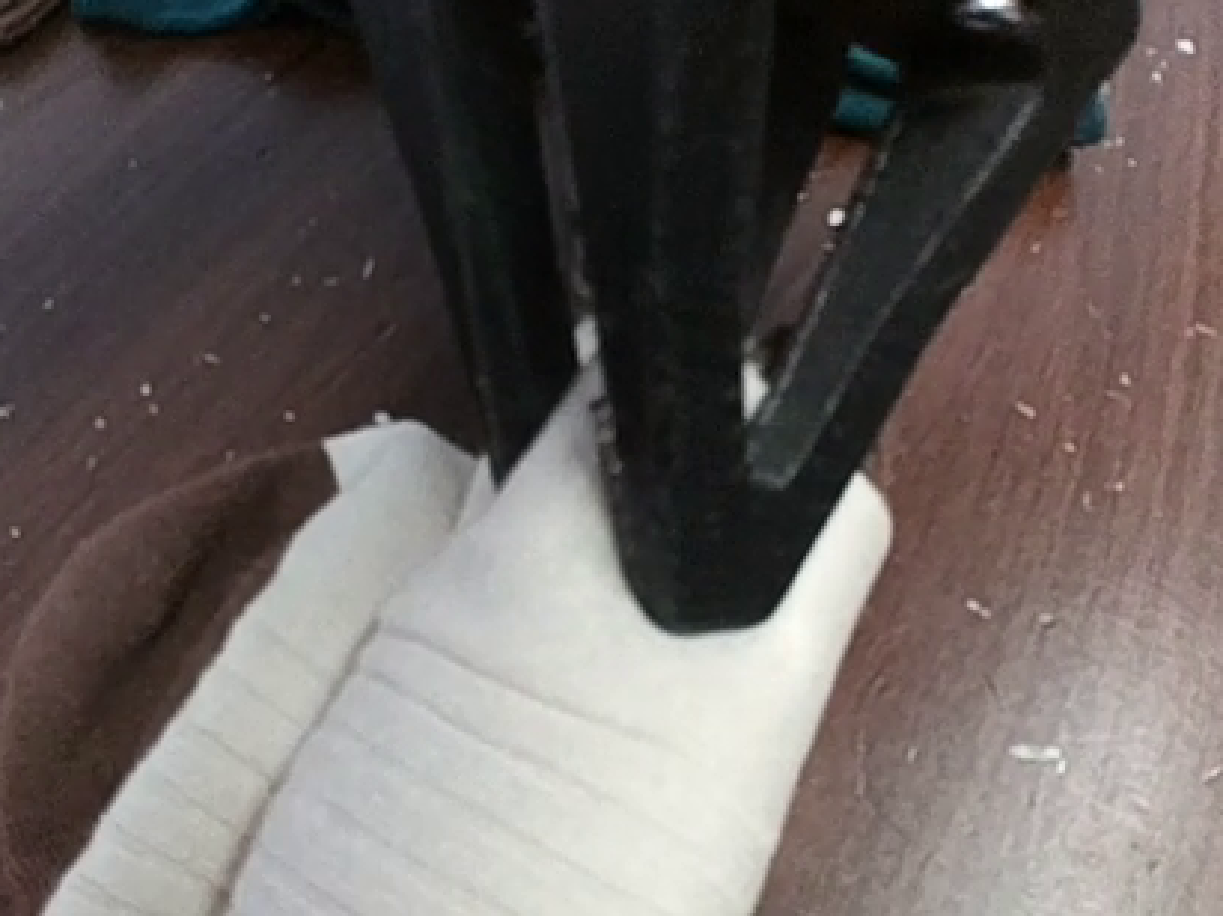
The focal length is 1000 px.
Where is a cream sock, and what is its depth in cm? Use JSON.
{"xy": [507, 863], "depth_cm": 7.8}
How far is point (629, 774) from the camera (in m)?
0.08
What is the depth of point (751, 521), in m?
0.08
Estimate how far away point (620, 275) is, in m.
0.07
